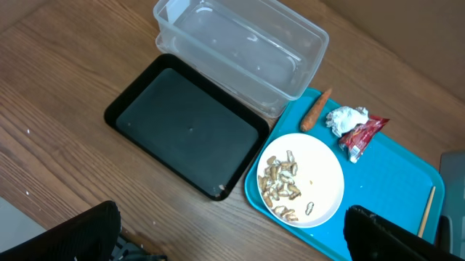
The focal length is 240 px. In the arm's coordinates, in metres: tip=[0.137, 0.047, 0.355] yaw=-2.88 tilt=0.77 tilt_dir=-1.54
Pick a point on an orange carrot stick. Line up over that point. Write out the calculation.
Orange carrot stick: pixel (309, 122)
Where the gripper would land: (189, 204)
Gap right in the picture ≈ 0.241 m
Gap up in the picture ≈ 0.170 m
Picture right, in the arm's axes = (cos(yaw), sin(yaw)) = (cos(-2.88), sin(-2.88)) = (-0.966, -0.259)
Picture up, in the arm's axes = (-sin(yaw), cos(yaw)) = (0.259, -0.966)
Move = gap right * picture right + gap up * picture up = 0.241 * (-0.966, -0.259) + 0.170 * (0.259, -0.966) = (-0.189, -0.227) m
New position = tip + move = (0.137, 0.047) + (-0.189, -0.227) = (-0.052, -0.180) m
Length of the move = sqrt((-0.189)^2 + (-0.227)^2) = 0.295 m
Lined up to begin with (within 0.02 m)? 0.295 >= 0.02, so no
